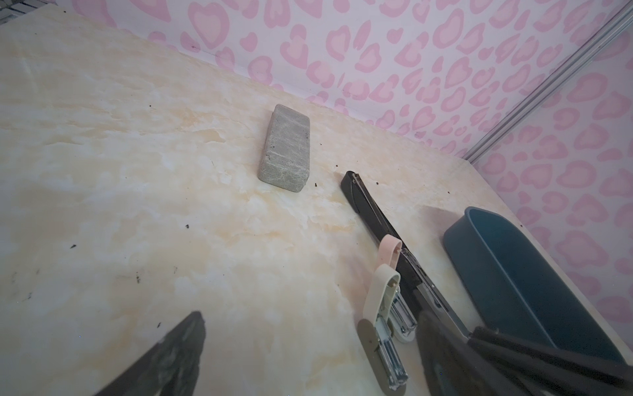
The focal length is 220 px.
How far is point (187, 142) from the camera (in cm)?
29.4
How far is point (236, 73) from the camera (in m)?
0.472
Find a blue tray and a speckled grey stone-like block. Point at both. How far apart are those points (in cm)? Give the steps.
Blue tray: pixel (489, 264), depth ≈ 31.4 cm
Speckled grey stone-like block: pixel (284, 167), depth ≈ 29.2 cm
Difference across the image ≈ 31.5 cm
Depth difference = 31.4 − 29.2 = 2.2 cm
Total distance = √(difference across the image² + depth difference²) = √(31.5² + 2.2²) = 31.6 cm
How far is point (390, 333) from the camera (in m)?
0.223
